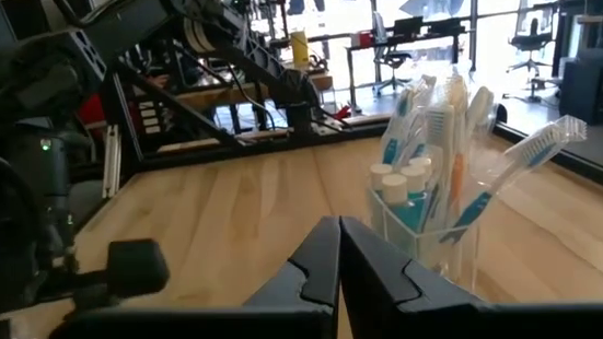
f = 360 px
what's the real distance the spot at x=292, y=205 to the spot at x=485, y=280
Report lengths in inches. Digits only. 10.7
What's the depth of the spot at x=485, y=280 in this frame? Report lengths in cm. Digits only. 32.2
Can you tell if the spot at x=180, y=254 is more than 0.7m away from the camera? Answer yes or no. no
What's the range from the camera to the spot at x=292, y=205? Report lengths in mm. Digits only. 517
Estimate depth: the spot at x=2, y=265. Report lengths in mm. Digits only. 225
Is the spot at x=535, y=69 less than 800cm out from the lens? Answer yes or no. yes
